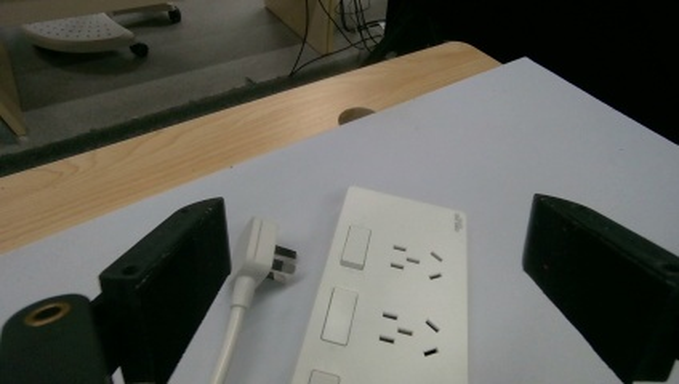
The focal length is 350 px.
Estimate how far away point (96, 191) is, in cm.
27.7
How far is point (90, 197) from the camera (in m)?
0.272
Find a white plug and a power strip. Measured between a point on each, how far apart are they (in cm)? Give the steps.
White plug: at (269, 260), depth ≈ 19.7 cm
Power strip: at (385, 336), depth ≈ 18.0 cm
Gap in the image plane ≈ 7.3 cm
Depth gap = 19.7 − 18.0 = 1.7 cm
Straight-line distance = √(gap in the image plane² + depth gap²) = √(7.3² + 1.7²) = 7.5 cm
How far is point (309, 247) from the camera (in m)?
0.238
